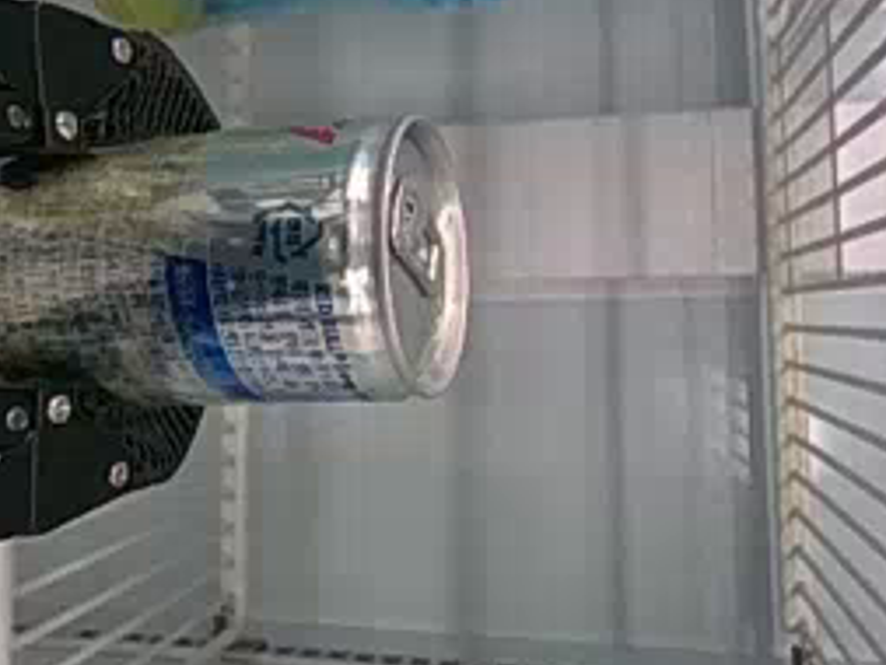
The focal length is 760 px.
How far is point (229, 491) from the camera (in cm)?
40.4
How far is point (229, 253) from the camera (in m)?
0.122
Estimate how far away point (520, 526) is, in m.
0.395
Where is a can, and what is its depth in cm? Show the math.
Position in the image: (225, 267)
Edges: (135, 151), (151, 399)
Span in pixels = √((151 − 135)² + (399 − 151)²) = 249 px
Actual span ≈ 4.4 cm
Depth = focal length × actual span / span in pixels = 760 × 4.4 / 249 = 13.4 cm
